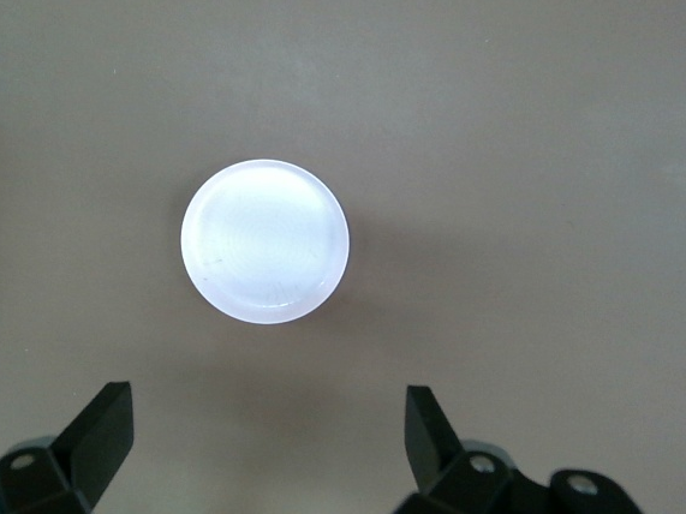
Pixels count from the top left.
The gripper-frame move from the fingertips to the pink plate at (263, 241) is 0.032 m left, 0.001 m up and 0.368 m forward.
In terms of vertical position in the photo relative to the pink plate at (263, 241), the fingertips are further down.
